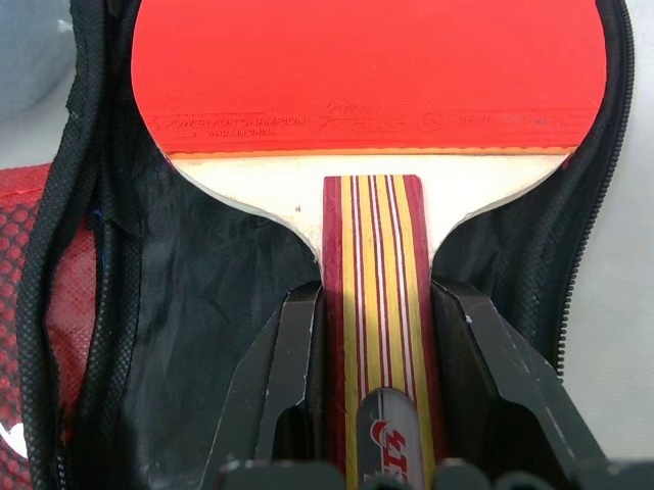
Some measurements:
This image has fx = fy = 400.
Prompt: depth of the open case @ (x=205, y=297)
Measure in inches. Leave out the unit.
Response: 5.0

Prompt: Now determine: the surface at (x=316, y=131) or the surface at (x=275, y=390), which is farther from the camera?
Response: surface at (x=316, y=131)

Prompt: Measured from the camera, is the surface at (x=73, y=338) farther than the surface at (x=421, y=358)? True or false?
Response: true

